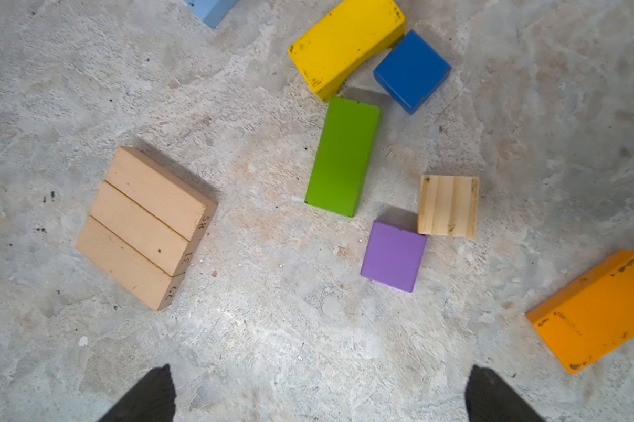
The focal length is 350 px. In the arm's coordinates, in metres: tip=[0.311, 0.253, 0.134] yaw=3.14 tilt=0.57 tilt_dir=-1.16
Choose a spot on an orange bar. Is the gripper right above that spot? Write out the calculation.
Orange bar: at (605, 311)
Going straight down, the gripper lands at: (365, 289)
Error right in the image ≈ 0.117 m
Error up in the image ≈ -0.002 m
Image right, in the arm's axes = (cos(yaw), sin(yaw)) = (cos(3.14), sin(3.14)) = (-1.000, 0.002)
Image up, in the arm's axes = (-sin(yaw), cos(yaw)) = (-0.002, -1.000)
Move = error right × image right + error up × image up = 0.117 × (-1.000, 0.002) + (-0.002) × (-0.002, -1.000) = (-0.117, 0.002) m
Target = tip + move = (0.311, 0.253) + (-0.117, 0.002) = (0.194, 0.255) m
Distance to move = √((-0.117)² + 0.002²) = 0.117 m
Lined up (within 0.02 m)? 0.117 ≥ 0.02, so no
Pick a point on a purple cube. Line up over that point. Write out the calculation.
Purple cube: at (393, 255)
Going straight down, the gripper lands at: (365, 289)
Error right in the image ≈ 0.018 m
Error up in the image ≈ 0.021 m
Image right, in the arm's axes = (cos(yaw), sin(yaw)) = (cos(3.14), sin(3.14)) = (-1.000, 0.002)
Image up, in the arm's axes = (-sin(yaw), cos(yaw)) = (-0.002, -1.000)
Move = error right × image right + error up × image up = 0.018 × (-1.000, 0.002) + 0.021 × (-0.002, -1.000) = (-0.018, -0.021) m
Target = tip + move = (0.311, 0.253) + (-0.018, -0.021) = (0.293, 0.232) m
Distance to move = √((-0.018)² + (-0.021)²) = 0.028 m
Lined up to begin with (within 0.02 m)? 0.028 ≥ 0.02, so no
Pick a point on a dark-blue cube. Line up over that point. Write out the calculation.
Dark-blue cube: at (412, 70)
Going straight down, the gripper lands at: (365, 289)
Error right in the image ≈ 0.030 m
Error up in the image ≈ 0.114 m
Image right, in the arm's axes = (cos(yaw), sin(yaw)) = (cos(3.14), sin(3.14)) = (-1.000, 0.002)
Image up, in the arm's axes = (-sin(yaw), cos(yaw)) = (-0.002, -1.000)
Move = error right × image right + error up × image up = 0.030 × (-1.000, 0.002) + 0.114 × (-0.002, -1.000) = (-0.030, -0.114) m
Target = tip + move = (0.311, 0.253) + (-0.030, -0.114) = (0.281, 0.139) m
Distance to move = √((-0.030)² + (-0.114)²) = 0.118 m
Lined up to begin with (within 0.02 m)? 0.118 ≥ 0.02, so no
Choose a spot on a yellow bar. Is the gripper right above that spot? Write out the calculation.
Yellow bar: at (345, 36)
Going straight down, the gripper lands at: (365, 289)
Error right in the image ≈ -0.004 m
Error up in the image ≈ 0.130 m
Image right, in the arm's axes = (cos(yaw), sin(yaw)) = (cos(3.14), sin(3.14)) = (-1.000, 0.002)
Image up, in the arm's axes = (-sin(yaw), cos(yaw)) = (-0.002, -1.000)
Move = error right × image right + error up × image up = -0.004 × (-1.000, 0.002) + 0.130 × (-0.002, -1.000) = (0.004, -0.130) m
Target = tip + move = (0.311, 0.253) + (0.004, -0.130) = (0.315, 0.123) m
Distance to move = √(0.004² + (-0.130)²) = 0.130 m
Lined up (within 0.02 m)? 0.130 ≥ 0.02, so no
